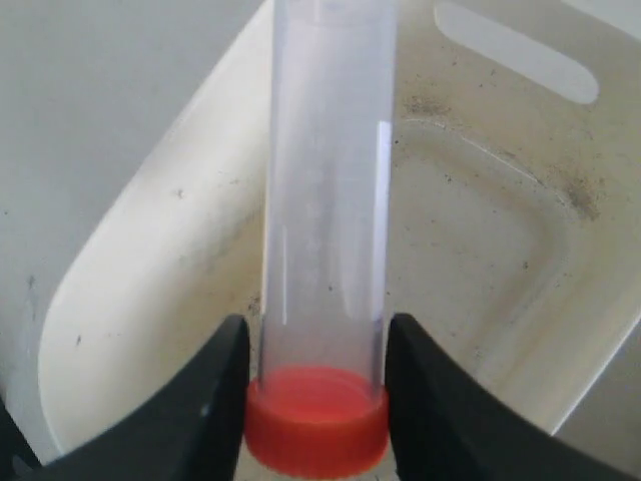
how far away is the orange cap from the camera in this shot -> 0.098 metres.
